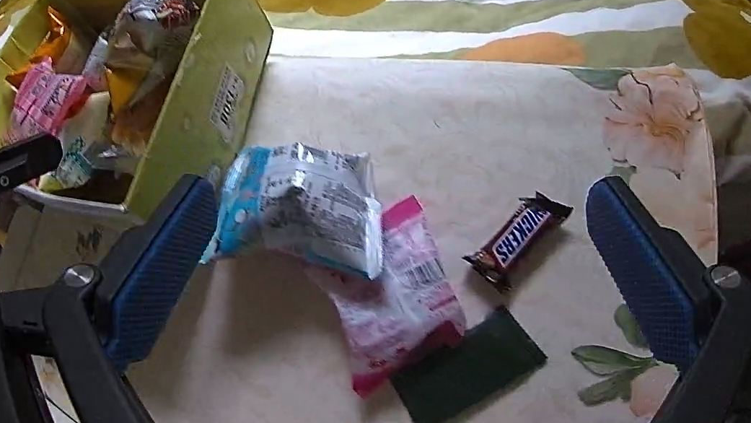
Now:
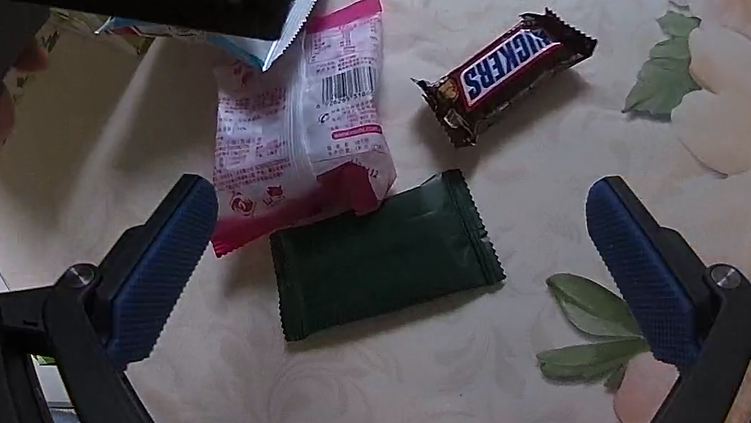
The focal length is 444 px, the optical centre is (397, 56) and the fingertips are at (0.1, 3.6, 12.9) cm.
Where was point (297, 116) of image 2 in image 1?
[400, 300]
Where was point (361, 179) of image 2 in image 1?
[449, 327]
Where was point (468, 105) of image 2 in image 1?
[503, 267]
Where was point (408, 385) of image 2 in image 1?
out of view
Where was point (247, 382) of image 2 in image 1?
out of view
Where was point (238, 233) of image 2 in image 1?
[374, 381]
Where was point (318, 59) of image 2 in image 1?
[395, 257]
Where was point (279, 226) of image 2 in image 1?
[400, 368]
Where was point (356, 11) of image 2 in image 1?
[402, 212]
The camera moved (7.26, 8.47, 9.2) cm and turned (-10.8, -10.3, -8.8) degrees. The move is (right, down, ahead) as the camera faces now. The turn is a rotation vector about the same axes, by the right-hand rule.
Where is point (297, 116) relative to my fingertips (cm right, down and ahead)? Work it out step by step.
Same point in image 1: (400, 300)
Lens distortion: large, but it mostly cancels out here
With the camera's turn undone = (400, 300) rotated by (10.8, 10.3, 8.8) degrees = (448, 206)
Parallax in x = 448 - 297 = 151 px
Pixels from centre = 448 - 397 = 51 px
Depth = (focal length × move right - pixels from centre × move ahead) / parallax = (444 × 7.26 - 51 × 9.2) / 151 = (3223.44 - 469.2) / 151 = 2754.24 / 151 = 18.2 cm
Right of the camera = (x - centre x) × depth / focal length = (297 - 397) × 18.2 / 444 = -4.1 cm
Down from the camera = (y - centre y) × depth / focal length = (116 - 56) × 18.2 / 444 = 2.5 cm
Offset = (right, down, depth) - fingertips = (-4.1, 2.5, 18.2) - (0.1, 3.6, 12.9) = (-4.2, -1.1, 5.3) cm
Between the fingers? no
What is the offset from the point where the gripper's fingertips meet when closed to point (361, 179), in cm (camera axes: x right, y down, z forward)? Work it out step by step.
Same point in image 1: (449, 327)
Lens distortion: large, but it mostly cancels out here
With the camera's turn undone = (449, 327) rotated by (10.8, 10.3, 8.8) degrees = (490, 239)
Parallax in x = 490 - 361 = 129 px
Pixels from centre = 490 - 397 = 93 px
Depth = (focal length × move right - pixels from centre × move ahead) / parallax = (444 × 7.26 - 93 × 9.2) / 129 = (3223.44 - 855.6) / 129 = 2367.84 / 129 = 18.4 cm
Right of the camera ≈ -1.6 cm
Down from the camera ≈ 5.2 cm
Offset = (right, down, depth) - fingertips = (-1.6, 5.2, 18.4) - (0.1, 3.6, 12.9) = (-1.7, 1.6, 5.5) cm
Between the fingers? no
